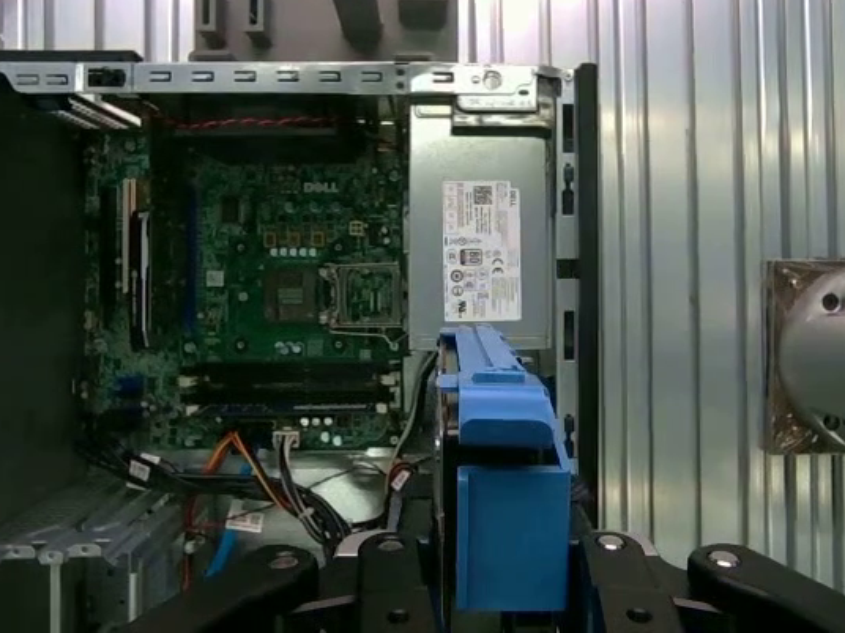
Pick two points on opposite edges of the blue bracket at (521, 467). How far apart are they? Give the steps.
Physical size ~ 2.1 cm
Endpoints: (458, 473), (570, 464)
Size in the image = sqrt((570 - 458)**2 + (473 - 464)**2) = 112 px
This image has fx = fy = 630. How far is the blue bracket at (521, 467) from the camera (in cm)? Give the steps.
Depth = focal length * physical size / size in the image = 630 * 2.1 / 112 = 11.8 cm
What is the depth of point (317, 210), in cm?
47.8
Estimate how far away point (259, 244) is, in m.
0.481
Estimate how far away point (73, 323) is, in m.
0.457
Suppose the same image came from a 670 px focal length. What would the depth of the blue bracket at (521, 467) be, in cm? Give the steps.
Depth = focal length * physical size / size in the image = 670 * 2.1 / 112 = 12.6 cm
